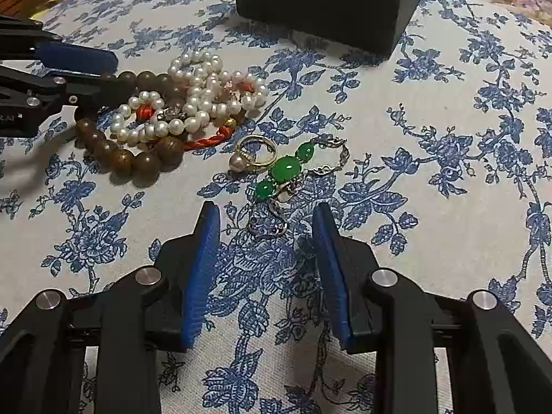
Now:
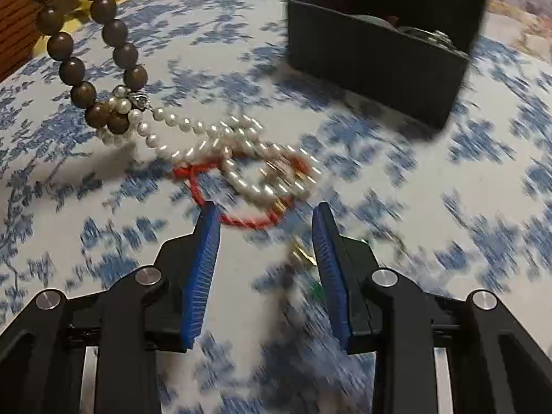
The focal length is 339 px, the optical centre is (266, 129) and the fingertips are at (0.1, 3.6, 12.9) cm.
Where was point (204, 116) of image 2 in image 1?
[160, 60]
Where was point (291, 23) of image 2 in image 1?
out of view
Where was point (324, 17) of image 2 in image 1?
out of view
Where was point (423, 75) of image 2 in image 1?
[362, 5]
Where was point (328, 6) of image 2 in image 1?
out of view
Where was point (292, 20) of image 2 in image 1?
out of view
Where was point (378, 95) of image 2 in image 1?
[323, 32]
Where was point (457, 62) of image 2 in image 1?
out of view
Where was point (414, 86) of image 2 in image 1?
[353, 16]
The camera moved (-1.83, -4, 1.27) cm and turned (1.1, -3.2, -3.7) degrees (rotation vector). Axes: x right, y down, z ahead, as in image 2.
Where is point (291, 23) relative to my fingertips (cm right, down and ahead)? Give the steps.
Same point in image 1: out of view, so can't triangulate
Estimated depth ≈ 22.8 cm
Right of the camera ≈ 1.7 cm
Down from the camera ≈ -7.4 cm
Offset = (right, down, depth) - fingertips = (1.7, -7.4, 22.8) - (0.1, 3.6, 12.9) = (1.6, -11.0, 9.9) cm
Between the fingers? no
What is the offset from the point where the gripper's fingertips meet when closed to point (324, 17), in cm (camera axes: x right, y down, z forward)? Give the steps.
Same point in image 1: out of view, so can't triangulate
Estimated depth ≈ 20.7 cm
Right of the camera ≈ 3.7 cm
Down from the camera ≈ -7.2 cm
Offset = (right, down, depth) - fingertips = (3.7, -7.2, 20.7) - (0.1, 3.6, 12.9) = (3.6, -10.8, 7.8) cm
Between the fingers? no
